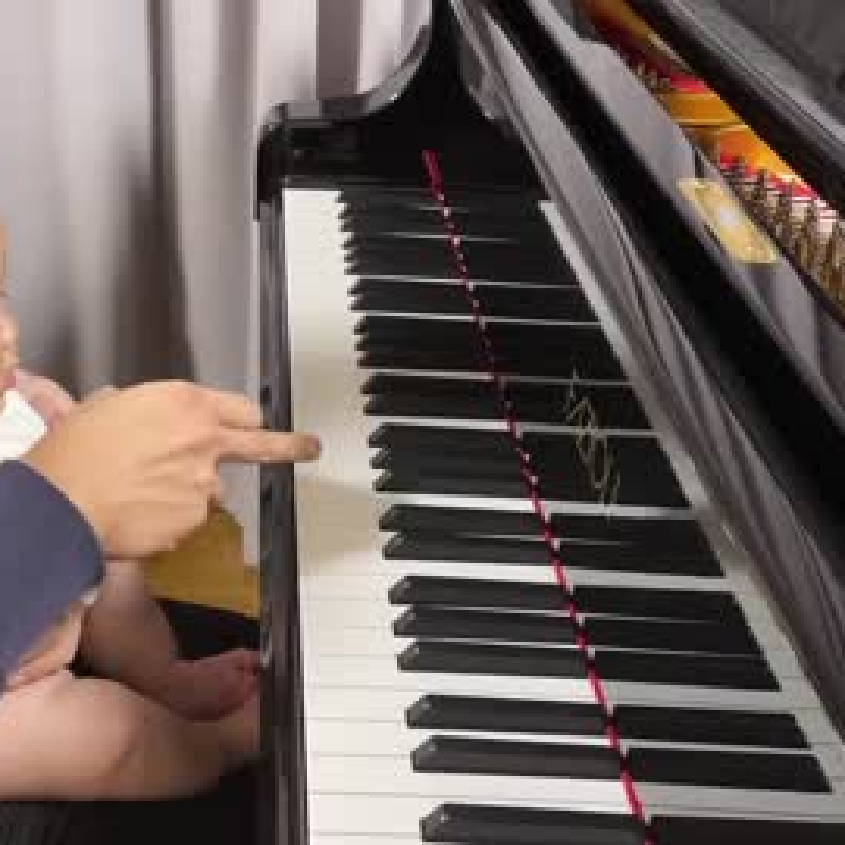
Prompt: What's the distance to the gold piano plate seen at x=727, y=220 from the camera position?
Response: Around 1.46 metres.

